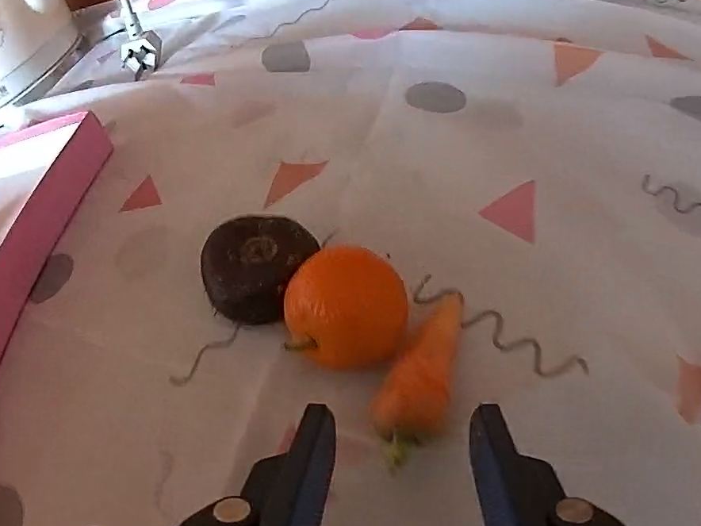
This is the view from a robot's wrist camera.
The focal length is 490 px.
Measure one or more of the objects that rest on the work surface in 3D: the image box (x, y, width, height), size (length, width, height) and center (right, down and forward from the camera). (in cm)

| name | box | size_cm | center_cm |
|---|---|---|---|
| orange carrot | [372, 293, 91, 177] | [5.8, 1.8, 1.7] | [2.4, 3.2, 14.1] |

